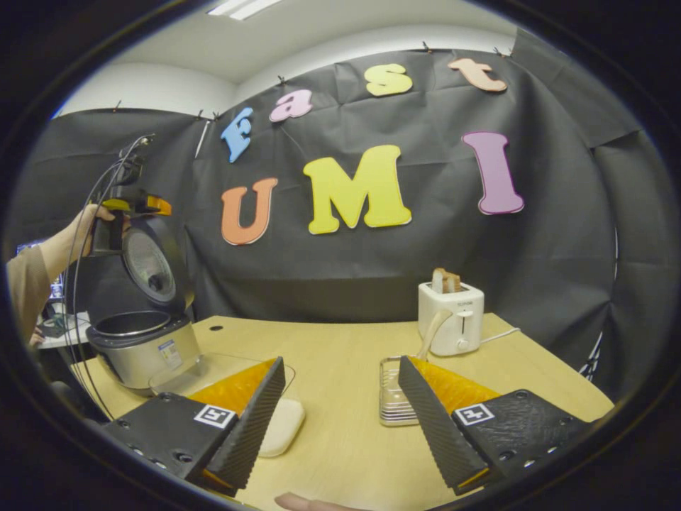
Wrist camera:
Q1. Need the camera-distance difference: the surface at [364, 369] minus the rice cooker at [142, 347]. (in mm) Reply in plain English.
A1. It's 178 millimetres deeper.

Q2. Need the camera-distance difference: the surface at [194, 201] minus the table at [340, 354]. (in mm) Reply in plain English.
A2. It's 506 millimetres deeper.

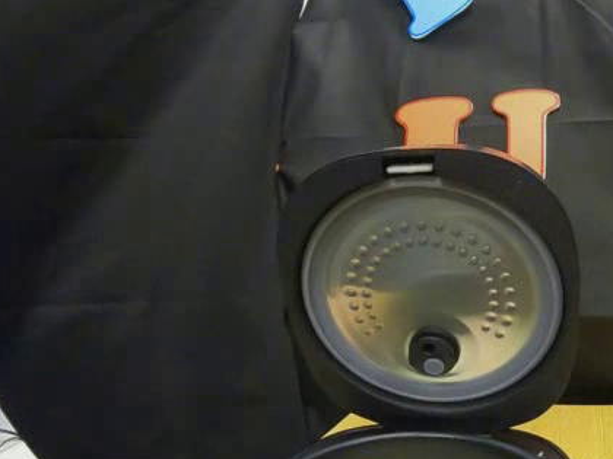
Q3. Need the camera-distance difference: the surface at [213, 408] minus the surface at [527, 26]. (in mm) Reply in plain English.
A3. It's 157 millimetres deeper.

